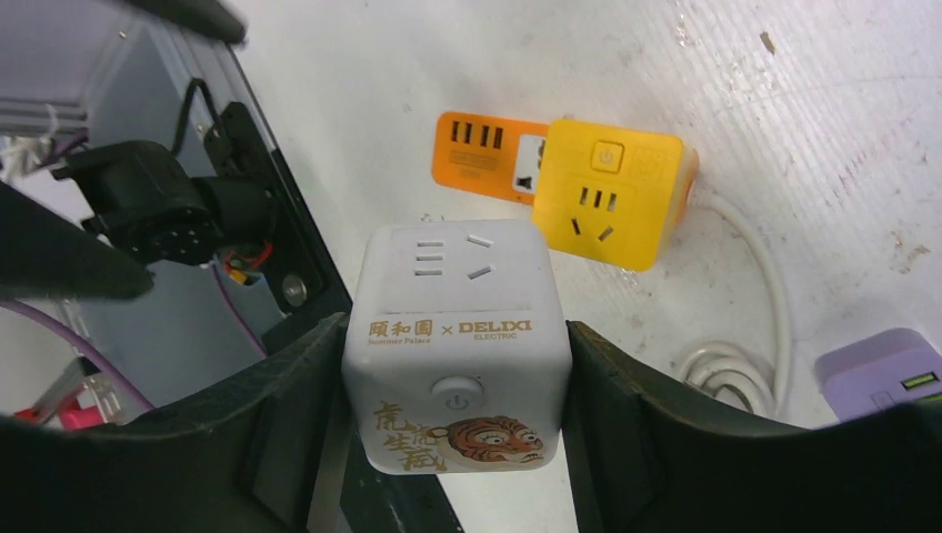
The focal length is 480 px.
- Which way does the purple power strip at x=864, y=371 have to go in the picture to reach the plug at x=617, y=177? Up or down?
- up
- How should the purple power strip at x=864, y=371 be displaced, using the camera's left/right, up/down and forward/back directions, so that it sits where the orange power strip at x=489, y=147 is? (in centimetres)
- 17.3 centimetres to the left, 12.4 centimetres up, 7.8 centimetres forward
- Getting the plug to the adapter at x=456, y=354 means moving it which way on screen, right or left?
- left
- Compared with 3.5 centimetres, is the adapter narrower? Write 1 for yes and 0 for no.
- 0
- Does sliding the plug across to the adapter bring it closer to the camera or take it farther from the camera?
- closer
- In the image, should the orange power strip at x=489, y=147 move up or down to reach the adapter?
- down
